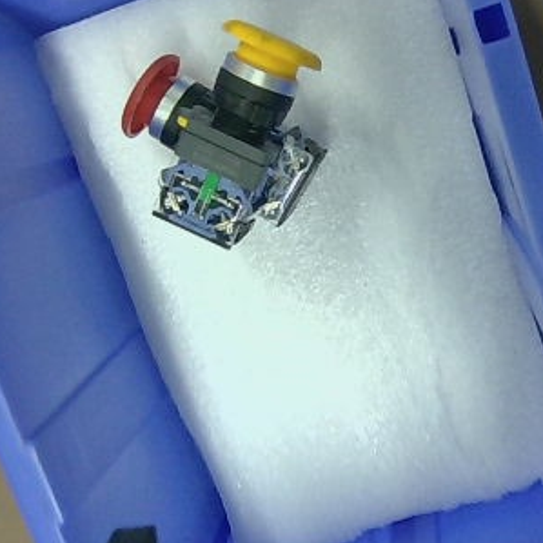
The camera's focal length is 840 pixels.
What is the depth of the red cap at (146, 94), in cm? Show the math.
Real size ≈ 3.5 cm
Edge pixels: (125, 132), (170, 55)
Apparent size = sqrt((170 - 125)^2 + (132 - 55)^2) = 89 px
Depth = focal length * real size / apparent size = 840 * 3.5 / 89 = 33.0 cm
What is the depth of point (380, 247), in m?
0.37
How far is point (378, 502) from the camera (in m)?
0.39
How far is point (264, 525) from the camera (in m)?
0.40
